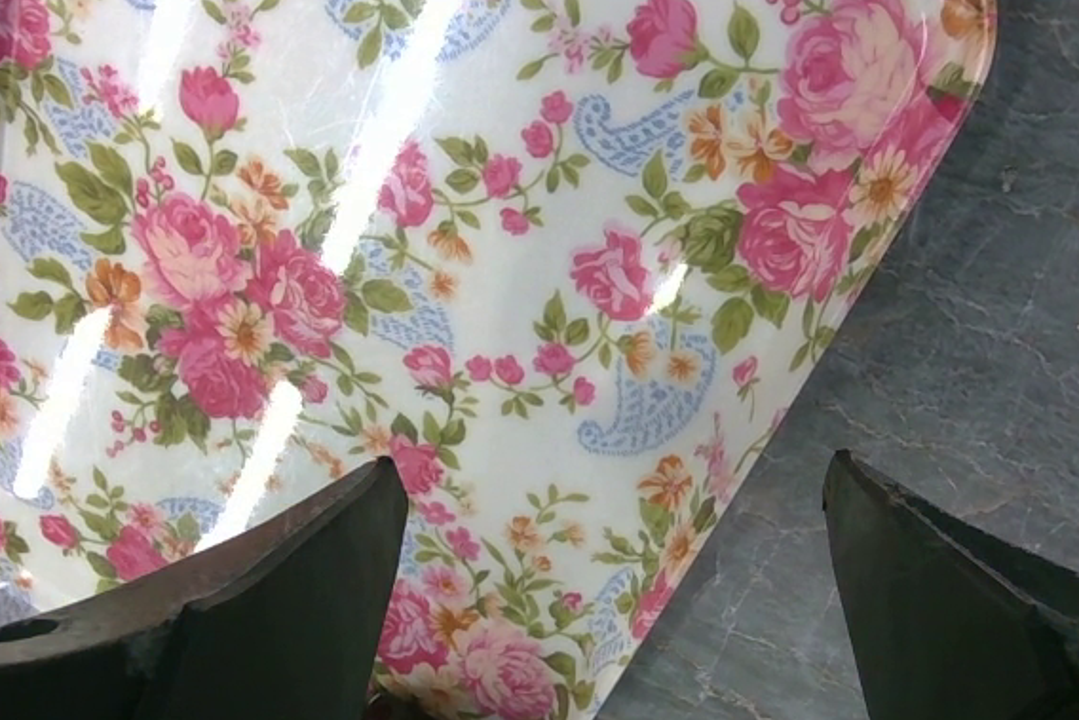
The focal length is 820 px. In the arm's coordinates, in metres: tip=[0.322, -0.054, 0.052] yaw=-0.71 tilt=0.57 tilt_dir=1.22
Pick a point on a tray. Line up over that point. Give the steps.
Tray: at (295, 211)
Spot straight below the gripper: (655, 393)
Gap right in the image: about -0.089 m
Gap up in the image: about 0.039 m
Image right, in the arm's axes = (cos(yaw), sin(yaw)) = (cos(-0.71), sin(-0.71)) = (0.758, -0.652)
Image up, in the arm's axes = (-sin(yaw), cos(yaw)) = (0.652, 0.758)
Move = gap right * image right + gap up * image up = -0.089 * (0.758, -0.652) + 0.039 * (0.652, 0.758) = (-0.042, 0.088) m
Goal = tip + move = (0.322, -0.054) + (-0.042, 0.088) = (0.280, 0.034) m
Distance to move = sqrt((-0.042)^2 + 0.088^2) = 0.098 m
Already lined up (within 0.02 m)? 0.098 >= 0.02, so no
